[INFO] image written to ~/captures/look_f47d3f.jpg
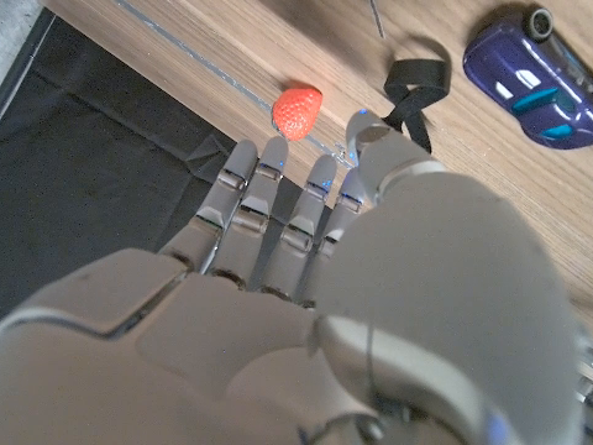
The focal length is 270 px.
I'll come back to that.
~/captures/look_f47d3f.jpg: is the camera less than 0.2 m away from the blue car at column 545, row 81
yep
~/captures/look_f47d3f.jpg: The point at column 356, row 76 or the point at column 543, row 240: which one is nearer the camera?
the point at column 356, row 76
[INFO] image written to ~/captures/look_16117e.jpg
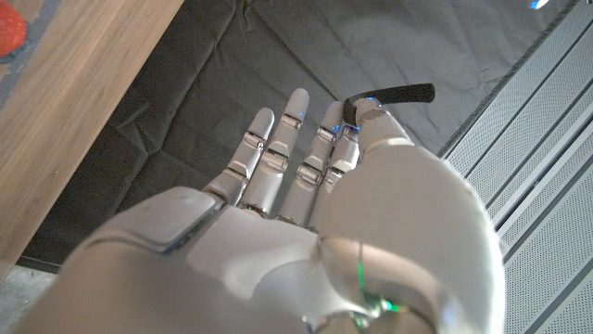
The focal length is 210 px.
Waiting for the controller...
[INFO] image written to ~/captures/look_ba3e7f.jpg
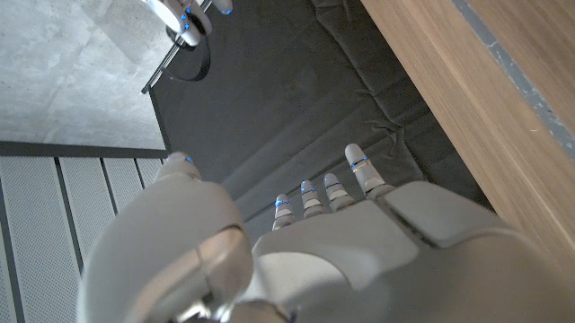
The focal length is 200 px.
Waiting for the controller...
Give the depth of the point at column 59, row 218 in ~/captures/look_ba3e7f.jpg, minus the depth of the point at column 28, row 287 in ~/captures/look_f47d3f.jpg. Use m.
0.397 m
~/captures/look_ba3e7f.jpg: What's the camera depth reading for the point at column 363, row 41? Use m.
approximately 0.531 m
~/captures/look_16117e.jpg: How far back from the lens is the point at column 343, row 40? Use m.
approximately 0.537 m
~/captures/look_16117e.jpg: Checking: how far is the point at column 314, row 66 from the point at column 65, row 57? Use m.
approximately 0.454 m
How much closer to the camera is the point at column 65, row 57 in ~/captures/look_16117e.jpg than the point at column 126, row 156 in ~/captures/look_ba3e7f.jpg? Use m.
1.117 m
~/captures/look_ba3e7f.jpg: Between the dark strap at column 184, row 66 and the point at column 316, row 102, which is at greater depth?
the dark strap at column 184, row 66
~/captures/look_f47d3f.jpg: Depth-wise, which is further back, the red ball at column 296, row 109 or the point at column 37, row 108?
the point at column 37, row 108
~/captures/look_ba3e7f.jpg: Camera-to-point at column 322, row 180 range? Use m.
approximately 0.566 m
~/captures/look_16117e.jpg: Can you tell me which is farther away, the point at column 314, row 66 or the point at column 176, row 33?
the point at column 314, row 66
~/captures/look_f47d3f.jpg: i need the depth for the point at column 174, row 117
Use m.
approximately 0.580 m
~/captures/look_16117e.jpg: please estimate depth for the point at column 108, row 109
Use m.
approximately 0.396 m
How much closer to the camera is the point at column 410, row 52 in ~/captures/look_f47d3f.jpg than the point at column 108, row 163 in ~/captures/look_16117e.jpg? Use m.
0.325 m
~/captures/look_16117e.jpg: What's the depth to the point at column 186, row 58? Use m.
approximately 0.464 m
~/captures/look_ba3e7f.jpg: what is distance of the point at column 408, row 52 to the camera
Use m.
approximately 0.397 m
